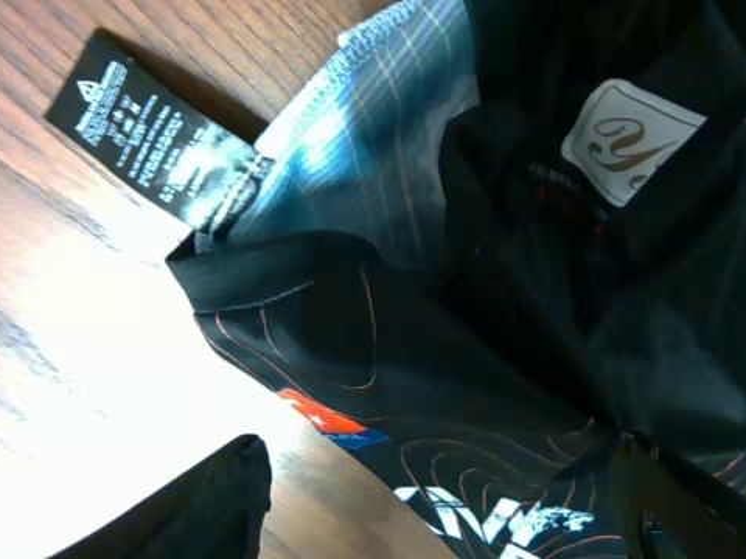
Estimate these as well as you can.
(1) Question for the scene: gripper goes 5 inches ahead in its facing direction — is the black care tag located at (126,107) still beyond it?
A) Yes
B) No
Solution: B) No
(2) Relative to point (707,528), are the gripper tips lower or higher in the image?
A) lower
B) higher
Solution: B) higher
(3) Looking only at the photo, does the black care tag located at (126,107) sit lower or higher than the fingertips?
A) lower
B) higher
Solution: B) higher
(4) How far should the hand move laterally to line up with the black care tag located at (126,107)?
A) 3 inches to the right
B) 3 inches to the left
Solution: B) 3 inches to the left
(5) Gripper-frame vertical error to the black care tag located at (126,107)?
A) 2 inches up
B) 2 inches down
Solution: A) 2 inches up
